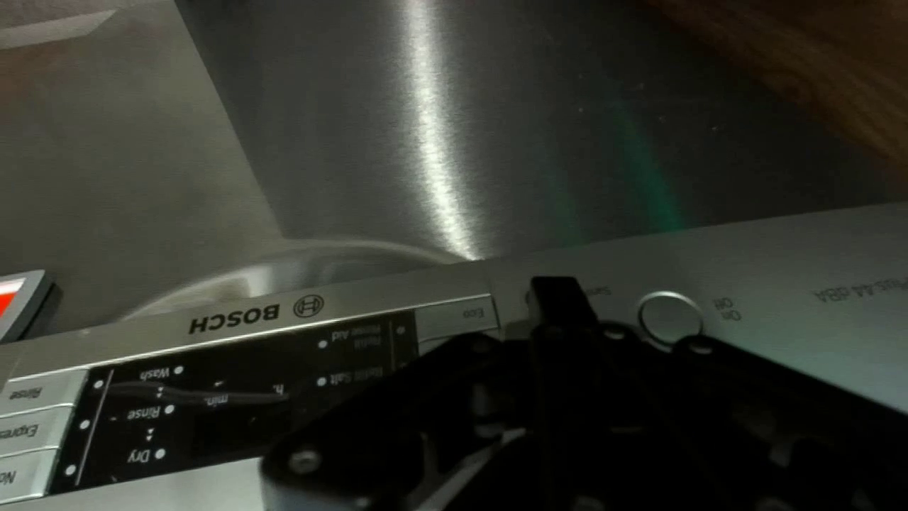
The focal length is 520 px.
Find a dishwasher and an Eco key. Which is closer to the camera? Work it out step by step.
Dishwasher: pixel (340, 127), depth ≈ 35.4 cm
Eco key: pixel (454, 317), depth ≈ 18.5 cm
Depths: 18.5 < 35.4
Closer to the camera: Eco key
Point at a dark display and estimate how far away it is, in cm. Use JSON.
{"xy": [247, 390], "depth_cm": 17.6}
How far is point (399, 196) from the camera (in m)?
0.279
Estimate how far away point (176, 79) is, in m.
0.480
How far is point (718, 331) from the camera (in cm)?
17.1
